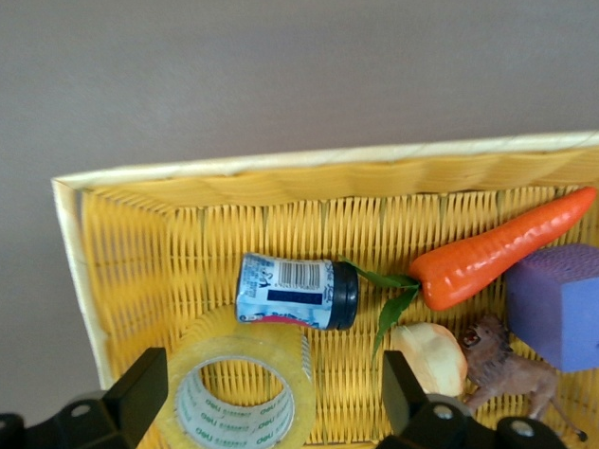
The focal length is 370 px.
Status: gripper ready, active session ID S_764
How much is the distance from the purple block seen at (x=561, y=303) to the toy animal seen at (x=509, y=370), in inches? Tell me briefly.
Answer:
The distance is about 2.9 in.
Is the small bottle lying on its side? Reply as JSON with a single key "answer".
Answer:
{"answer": "yes"}
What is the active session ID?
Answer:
S_764
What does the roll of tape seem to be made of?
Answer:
It seems to be clear, yellowish plastic film wound around a pale printed core.
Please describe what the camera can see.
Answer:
A yellow woven basket with a pale rim sits on a plain grey surface. Inside it are a carrot with green leaves, a small bottle with a dark cap, a roll of clear tape, a purple-blue block, a brown toy animal and a rounded cream-coloured object. Two black gripper fingers show at the bottom of the view.
